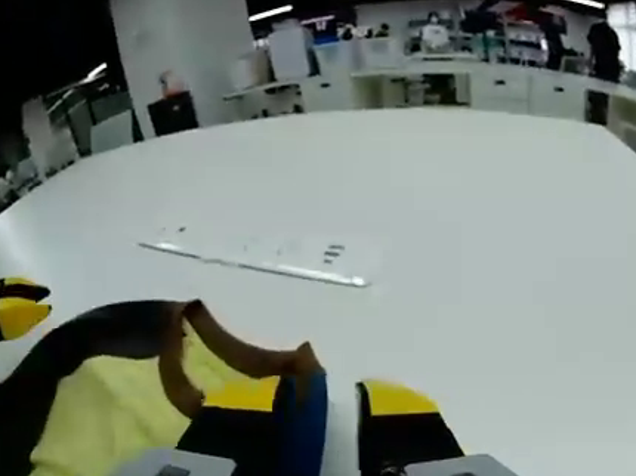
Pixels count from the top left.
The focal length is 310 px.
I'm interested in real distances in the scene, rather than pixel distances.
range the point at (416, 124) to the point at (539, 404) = 0.55 meters.
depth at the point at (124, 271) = 0.31 meters.
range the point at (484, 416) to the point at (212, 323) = 0.19 meters.
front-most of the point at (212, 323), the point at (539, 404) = The point at (539, 404).
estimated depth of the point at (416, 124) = 0.57 meters.
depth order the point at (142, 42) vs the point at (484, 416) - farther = The point at (142, 42).
